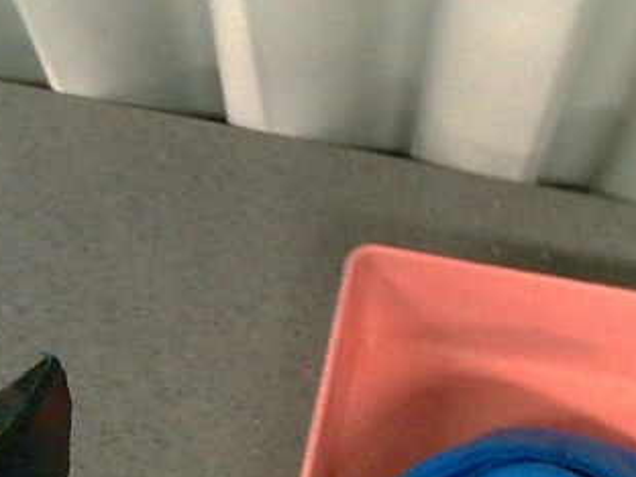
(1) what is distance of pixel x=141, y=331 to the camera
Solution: about 53.1 cm
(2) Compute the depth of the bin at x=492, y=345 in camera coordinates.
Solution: about 50.1 cm
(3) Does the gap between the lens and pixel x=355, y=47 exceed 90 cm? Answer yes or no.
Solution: no
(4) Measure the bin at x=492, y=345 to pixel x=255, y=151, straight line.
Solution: about 22.5 cm
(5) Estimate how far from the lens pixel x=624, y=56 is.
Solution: about 49.6 cm
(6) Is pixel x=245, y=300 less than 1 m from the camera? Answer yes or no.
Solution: yes
